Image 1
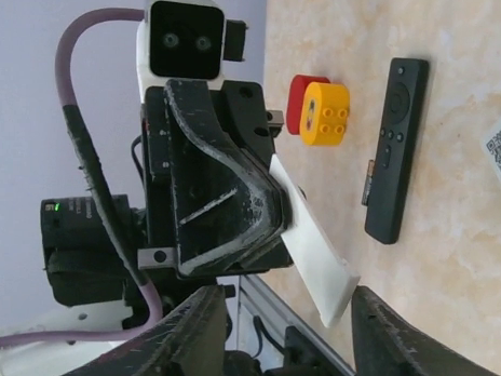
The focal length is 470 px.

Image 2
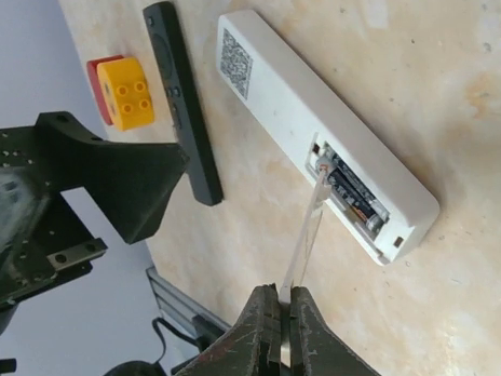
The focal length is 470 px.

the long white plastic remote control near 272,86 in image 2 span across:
3.9 centimetres
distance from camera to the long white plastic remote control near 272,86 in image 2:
22.0 centimetres
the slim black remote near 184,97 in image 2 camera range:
33.7 centimetres
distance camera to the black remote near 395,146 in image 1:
37.7 centimetres
